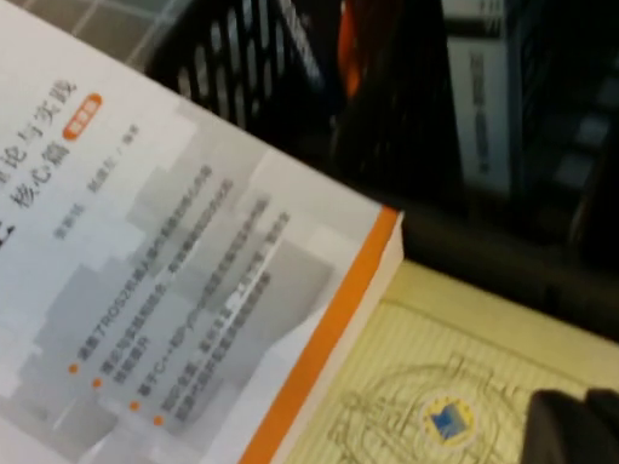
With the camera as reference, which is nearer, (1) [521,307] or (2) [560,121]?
(1) [521,307]

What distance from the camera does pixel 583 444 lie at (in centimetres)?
9.6

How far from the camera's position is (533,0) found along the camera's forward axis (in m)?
0.239

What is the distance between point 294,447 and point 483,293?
0.083m

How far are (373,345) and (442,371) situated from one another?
0.024 metres

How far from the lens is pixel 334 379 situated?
0.246 m

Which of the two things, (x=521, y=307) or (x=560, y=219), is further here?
(x=560, y=219)

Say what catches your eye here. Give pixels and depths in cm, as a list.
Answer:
- yellow-green book (435, 425): 23.4 cm

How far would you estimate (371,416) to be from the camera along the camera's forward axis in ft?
0.781

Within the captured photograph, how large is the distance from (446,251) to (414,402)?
5.2 cm

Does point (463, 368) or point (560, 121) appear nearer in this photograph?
point (463, 368)

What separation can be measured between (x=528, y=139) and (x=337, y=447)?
0.441 ft

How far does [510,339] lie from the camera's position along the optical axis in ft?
0.803

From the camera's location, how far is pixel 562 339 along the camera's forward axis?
24.2 centimetres

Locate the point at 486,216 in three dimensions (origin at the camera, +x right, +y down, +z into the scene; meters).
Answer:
(0.073, -0.006, 0.305)

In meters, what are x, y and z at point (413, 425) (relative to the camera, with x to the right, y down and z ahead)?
(0.033, 0.062, 0.235)

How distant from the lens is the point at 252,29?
0.319 metres

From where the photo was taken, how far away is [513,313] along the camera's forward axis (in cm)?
24.9
